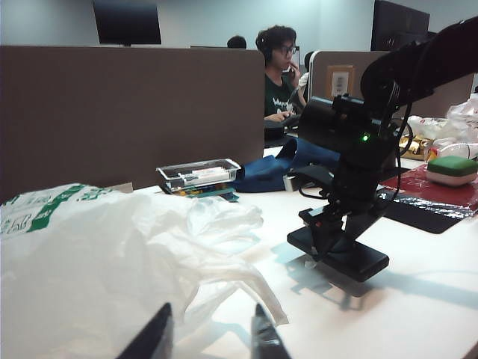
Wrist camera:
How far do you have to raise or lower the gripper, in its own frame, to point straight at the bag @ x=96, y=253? Down 13.9 cm
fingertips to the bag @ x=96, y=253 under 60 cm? Yes
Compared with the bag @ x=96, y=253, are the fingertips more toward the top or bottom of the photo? Bottom
